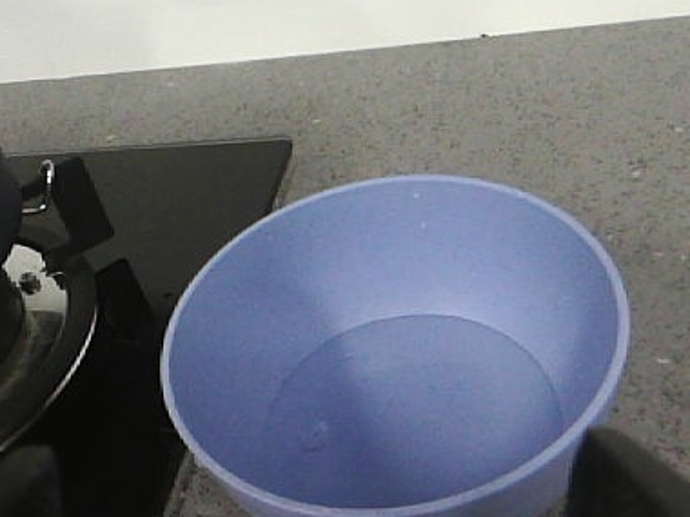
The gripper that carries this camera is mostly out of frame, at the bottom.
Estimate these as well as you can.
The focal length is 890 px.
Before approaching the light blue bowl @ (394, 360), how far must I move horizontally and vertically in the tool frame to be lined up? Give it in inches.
1.3 in to the right, 3.5 in down
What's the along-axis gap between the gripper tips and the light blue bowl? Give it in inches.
8.4 in
